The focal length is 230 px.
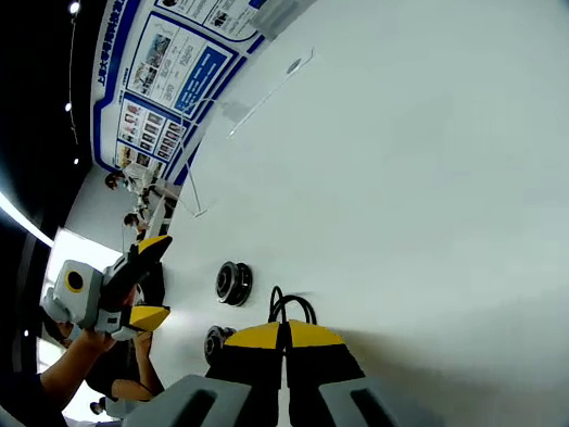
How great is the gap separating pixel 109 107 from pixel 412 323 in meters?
3.486

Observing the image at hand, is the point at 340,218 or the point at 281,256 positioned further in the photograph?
the point at 281,256

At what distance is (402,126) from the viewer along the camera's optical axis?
0.430 feet

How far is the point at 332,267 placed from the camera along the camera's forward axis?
0.138 metres

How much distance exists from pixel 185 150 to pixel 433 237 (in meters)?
3.346

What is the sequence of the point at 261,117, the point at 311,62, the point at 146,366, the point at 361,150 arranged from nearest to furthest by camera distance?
the point at 361,150 → the point at 311,62 → the point at 261,117 → the point at 146,366

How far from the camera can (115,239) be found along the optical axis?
334.5cm

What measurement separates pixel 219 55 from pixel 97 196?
3.429 metres

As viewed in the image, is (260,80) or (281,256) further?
(260,80)

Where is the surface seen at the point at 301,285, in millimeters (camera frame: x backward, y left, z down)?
(-154, -12, 50)

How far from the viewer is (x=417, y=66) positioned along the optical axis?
132mm

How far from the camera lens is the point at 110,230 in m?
3.302

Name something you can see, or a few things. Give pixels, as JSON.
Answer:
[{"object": "rings", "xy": [286, 304]}]

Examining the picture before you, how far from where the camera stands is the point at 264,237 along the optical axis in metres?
0.218

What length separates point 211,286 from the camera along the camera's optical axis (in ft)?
0.912

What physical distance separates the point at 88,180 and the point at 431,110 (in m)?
4.882

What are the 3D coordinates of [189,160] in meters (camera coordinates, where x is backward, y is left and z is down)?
(-3.163, 1.415, -0.793)

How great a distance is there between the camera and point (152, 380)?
1.532ft
